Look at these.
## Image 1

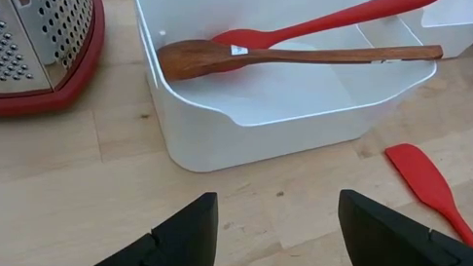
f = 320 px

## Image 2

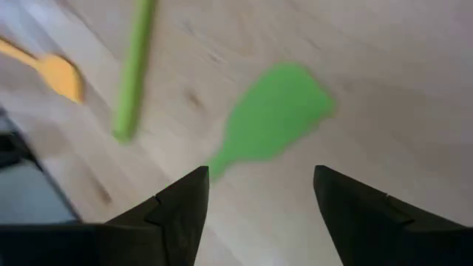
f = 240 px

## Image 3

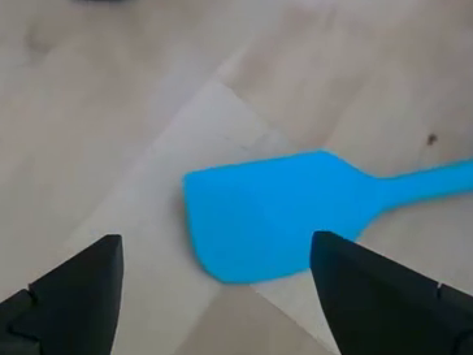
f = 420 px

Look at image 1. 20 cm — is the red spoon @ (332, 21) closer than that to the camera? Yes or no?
no
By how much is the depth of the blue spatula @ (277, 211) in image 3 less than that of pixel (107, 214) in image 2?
14.1 cm
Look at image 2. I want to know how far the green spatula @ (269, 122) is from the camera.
13.7 cm
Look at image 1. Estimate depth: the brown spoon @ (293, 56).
24.1 cm
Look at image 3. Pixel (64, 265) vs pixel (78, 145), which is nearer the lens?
pixel (64, 265)
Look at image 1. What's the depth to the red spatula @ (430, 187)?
25.5 cm
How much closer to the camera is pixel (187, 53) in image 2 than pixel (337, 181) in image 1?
8.5 cm
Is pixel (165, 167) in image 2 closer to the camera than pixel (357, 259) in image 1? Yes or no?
no
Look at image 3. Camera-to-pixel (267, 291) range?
13.3 cm
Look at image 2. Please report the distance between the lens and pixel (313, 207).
13.9 cm
